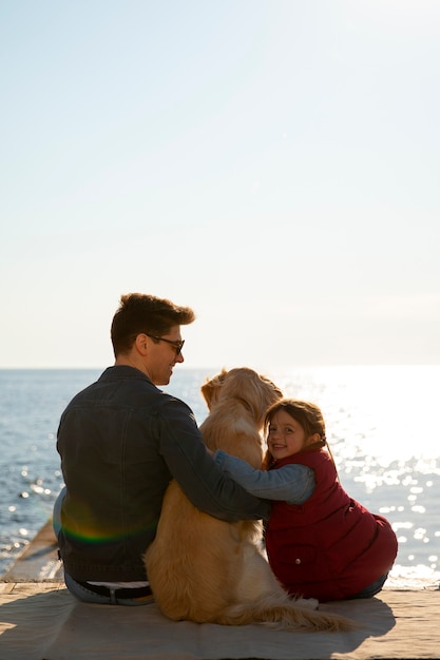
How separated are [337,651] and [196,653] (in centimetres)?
80

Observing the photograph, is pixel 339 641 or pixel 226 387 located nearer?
pixel 339 641

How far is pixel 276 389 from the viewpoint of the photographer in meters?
6.26

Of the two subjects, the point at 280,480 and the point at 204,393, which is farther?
the point at 204,393

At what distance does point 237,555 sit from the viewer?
515 centimetres

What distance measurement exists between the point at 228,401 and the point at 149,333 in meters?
0.87

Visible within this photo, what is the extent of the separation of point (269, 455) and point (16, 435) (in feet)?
201

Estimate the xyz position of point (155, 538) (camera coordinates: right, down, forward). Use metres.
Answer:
(-0.42, 1.35, 5.20)

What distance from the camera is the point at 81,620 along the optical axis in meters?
5.18

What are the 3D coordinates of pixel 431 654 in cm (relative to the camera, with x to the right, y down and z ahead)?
(121, 185, 459)

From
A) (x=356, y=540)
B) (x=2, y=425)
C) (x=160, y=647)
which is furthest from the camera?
(x=2, y=425)

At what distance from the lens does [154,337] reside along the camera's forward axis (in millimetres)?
5547

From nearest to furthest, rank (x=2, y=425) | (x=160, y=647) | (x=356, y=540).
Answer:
(x=160, y=647)
(x=356, y=540)
(x=2, y=425)

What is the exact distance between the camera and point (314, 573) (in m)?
5.61

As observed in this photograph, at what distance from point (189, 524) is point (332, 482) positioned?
1161mm

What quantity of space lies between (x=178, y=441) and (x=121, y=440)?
0.40 meters

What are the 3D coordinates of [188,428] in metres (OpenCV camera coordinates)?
(-0.20, 0.62, 5.06)

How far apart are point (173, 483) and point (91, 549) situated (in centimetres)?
77

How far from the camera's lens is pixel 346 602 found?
5.72 m

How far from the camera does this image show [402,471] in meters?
44.3

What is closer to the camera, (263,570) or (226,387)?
(263,570)

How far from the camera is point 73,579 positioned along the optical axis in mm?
5668

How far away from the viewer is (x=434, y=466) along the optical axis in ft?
157
